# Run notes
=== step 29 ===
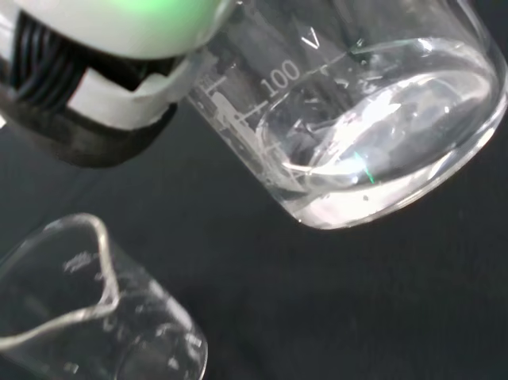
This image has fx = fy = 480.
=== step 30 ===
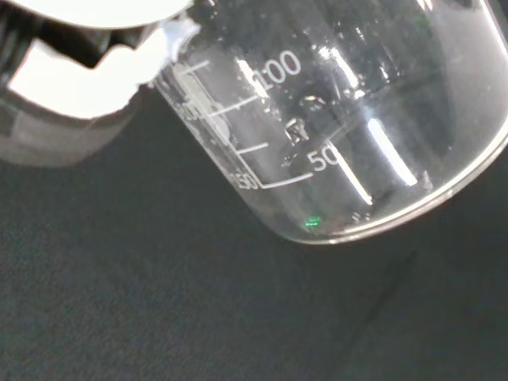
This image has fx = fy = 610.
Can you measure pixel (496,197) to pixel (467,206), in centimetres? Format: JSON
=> {"result_cm": 2.3}
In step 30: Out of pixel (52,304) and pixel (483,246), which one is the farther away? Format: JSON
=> {"result": "pixel (483,246)"}
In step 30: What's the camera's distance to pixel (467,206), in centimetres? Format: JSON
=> {"result_cm": 37.2}
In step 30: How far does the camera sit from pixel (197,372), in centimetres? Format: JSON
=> {"result_cm": 31.7}
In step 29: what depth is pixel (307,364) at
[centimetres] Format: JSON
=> {"result_cm": 24.7}
